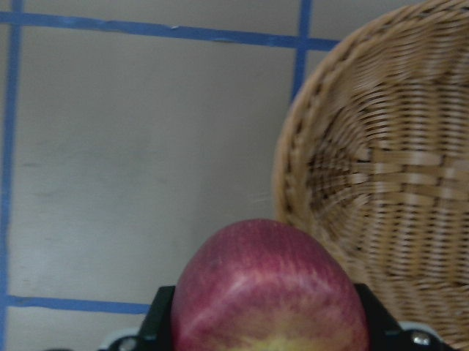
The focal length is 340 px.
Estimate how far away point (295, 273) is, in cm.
12.8
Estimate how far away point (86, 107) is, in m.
0.284
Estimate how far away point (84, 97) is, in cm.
28.3
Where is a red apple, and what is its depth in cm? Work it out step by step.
Pixel: (261, 288)
Edge pixels: (176, 285), (352, 285)
Size in pixels = 352 - 176 = 176 px
Real size ≈ 7.0 cm
Depth = focal length · real size / size in pixels = 340 · 7.0 / 176 = 13.5 cm
